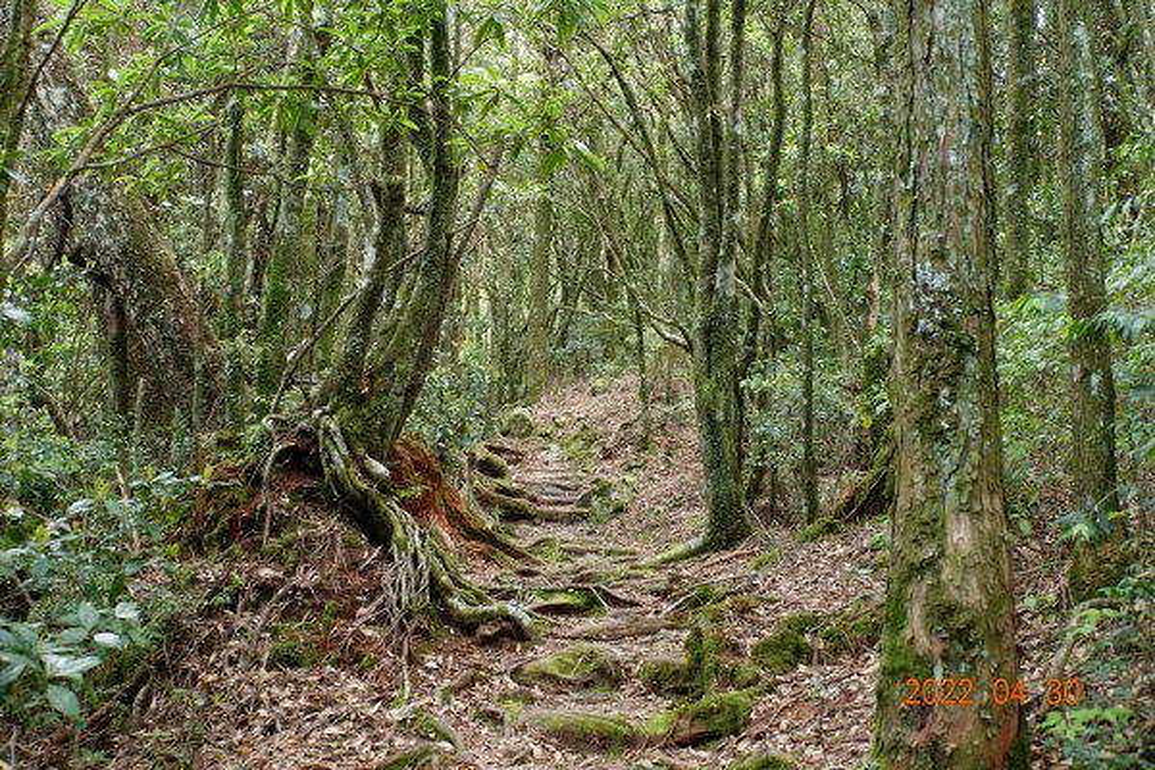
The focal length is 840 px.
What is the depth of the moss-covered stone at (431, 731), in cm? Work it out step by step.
Opposite edges: (410, 716), (462, 744)
Real span ≈ 38.4 cm
Span in the image = sqrt((462 - 410)^2 + (744 - 716)^2) = 59 px
Depth = focal length * real span / span in the image = 840 * 38.4 / 59 = 546.7 cm
